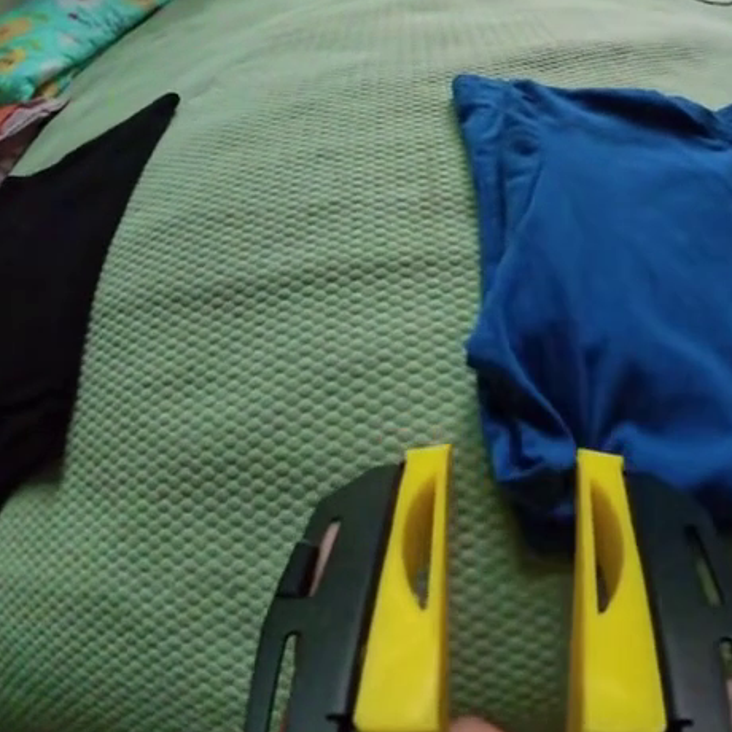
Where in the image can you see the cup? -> no cup visible
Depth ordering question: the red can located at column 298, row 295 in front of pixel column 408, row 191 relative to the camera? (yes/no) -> red can not found
What's the distance to the green bed located at column 272, row 311 from the camera position? -> 29.9 centimetres
Give the pixel coordinates of the blue t-shirt. -> column 677, row 293
